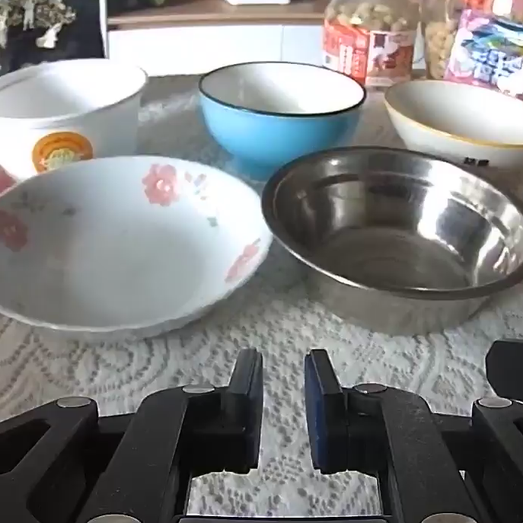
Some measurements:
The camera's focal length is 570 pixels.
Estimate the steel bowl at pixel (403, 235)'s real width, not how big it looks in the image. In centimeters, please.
15.7 cm, roughly.
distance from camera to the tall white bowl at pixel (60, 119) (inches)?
Its depth is about 14.7 in.
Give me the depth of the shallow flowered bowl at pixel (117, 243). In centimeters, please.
That's 38.1 cm.
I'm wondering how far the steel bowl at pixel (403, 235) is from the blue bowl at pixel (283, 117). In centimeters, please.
It's about 12.3 cm.
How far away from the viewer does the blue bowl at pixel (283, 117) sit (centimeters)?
Its depth is about 41.3 cm.
